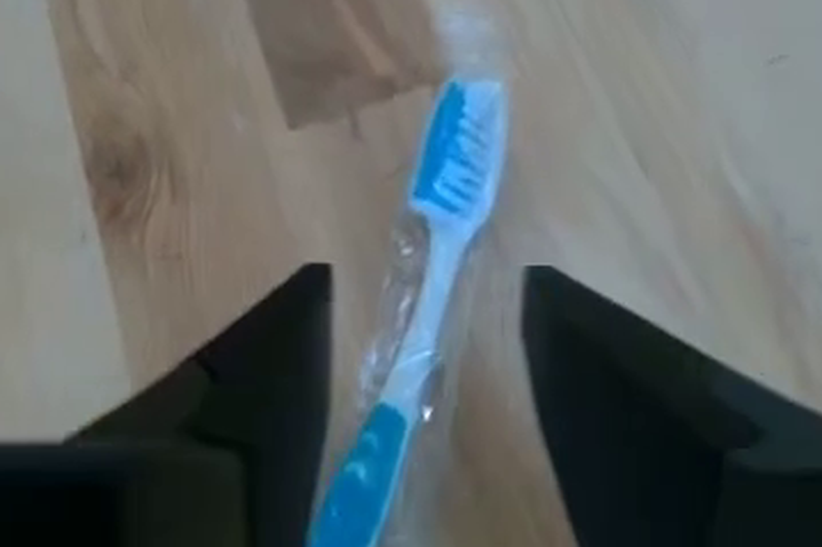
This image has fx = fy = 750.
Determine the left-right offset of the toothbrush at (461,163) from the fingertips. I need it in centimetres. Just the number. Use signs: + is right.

1

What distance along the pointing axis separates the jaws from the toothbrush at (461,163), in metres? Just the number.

0.04

